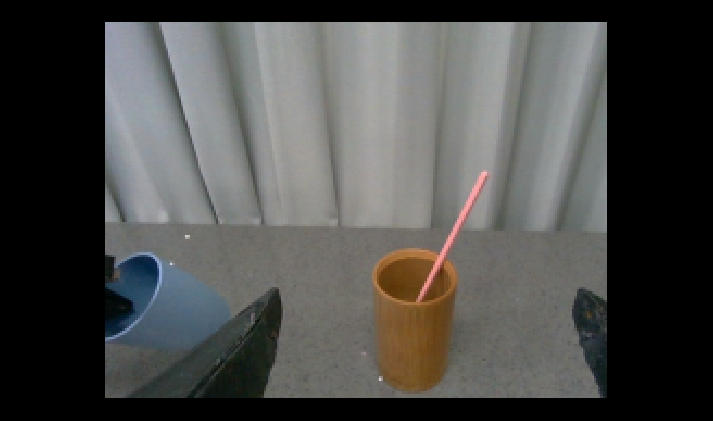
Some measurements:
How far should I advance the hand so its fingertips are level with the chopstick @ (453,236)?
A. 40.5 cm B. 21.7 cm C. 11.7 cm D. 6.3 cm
B
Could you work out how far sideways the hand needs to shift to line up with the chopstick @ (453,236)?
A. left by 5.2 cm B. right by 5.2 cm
B
